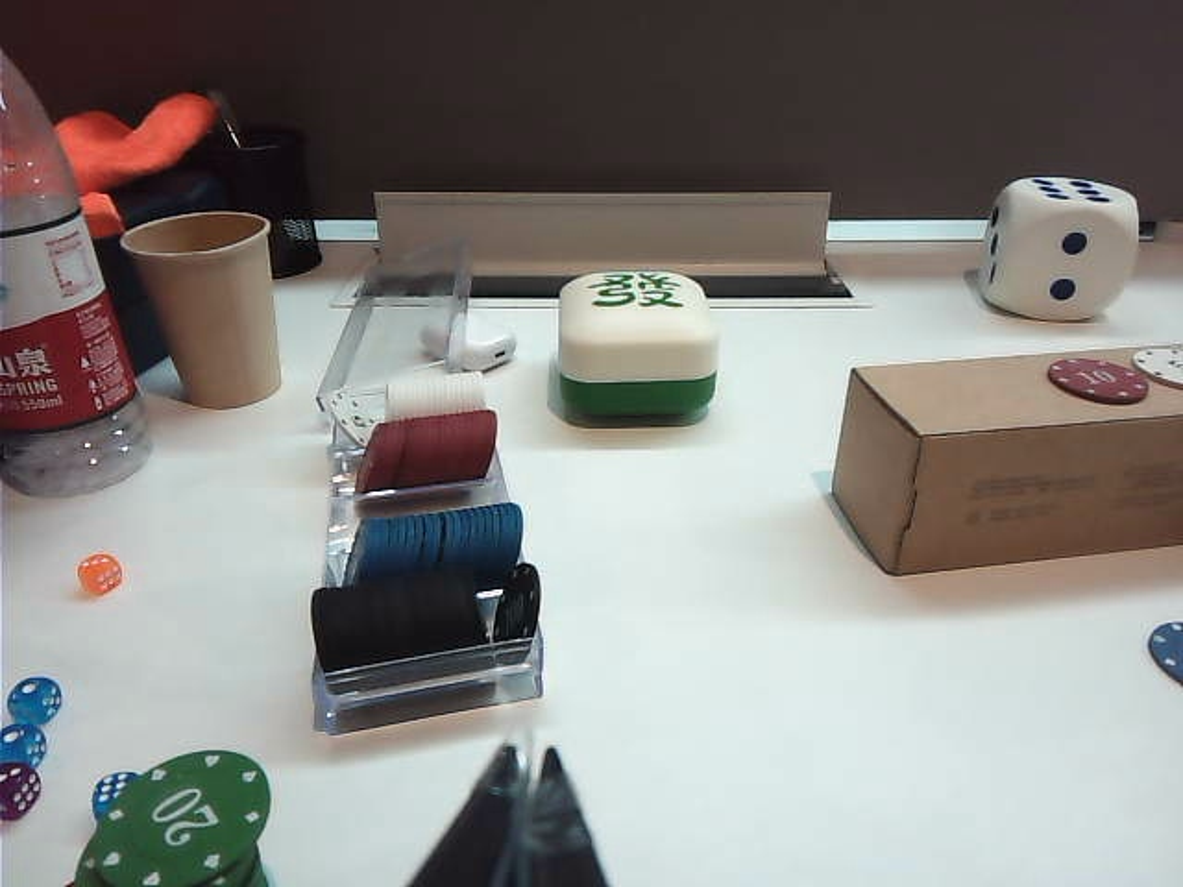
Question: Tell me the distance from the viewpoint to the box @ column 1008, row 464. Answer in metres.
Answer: 0.333 m

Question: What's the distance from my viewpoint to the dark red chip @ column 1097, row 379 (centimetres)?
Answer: 35.6 cm

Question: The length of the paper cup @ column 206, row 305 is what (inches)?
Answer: 4.3 in

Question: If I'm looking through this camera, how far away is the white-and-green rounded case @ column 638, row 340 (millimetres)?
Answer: 432 mm

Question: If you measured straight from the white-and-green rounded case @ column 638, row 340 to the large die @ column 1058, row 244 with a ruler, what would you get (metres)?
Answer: 0.323 m

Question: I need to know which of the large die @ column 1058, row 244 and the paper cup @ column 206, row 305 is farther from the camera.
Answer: the large die

